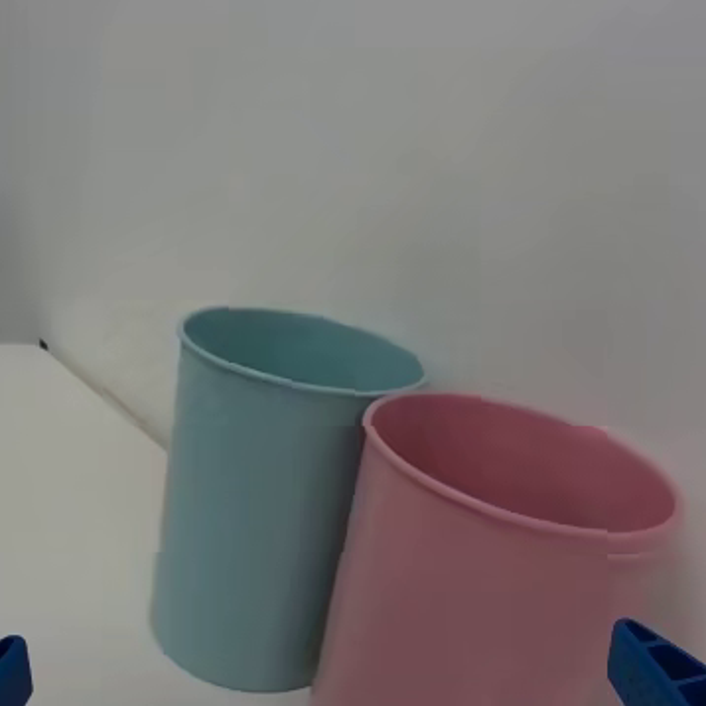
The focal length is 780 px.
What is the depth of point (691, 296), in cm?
41.3
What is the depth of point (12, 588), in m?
0.565
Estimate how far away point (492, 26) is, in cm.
48.6
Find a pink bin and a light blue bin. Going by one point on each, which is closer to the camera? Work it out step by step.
Pink bin: at (480, 590), depth ≈ 34.5 cm
Light blue bin: at (265, 436), depth ≈ 44.4 cm
Depths: 34.5 < 44.4
Closer: pink bin
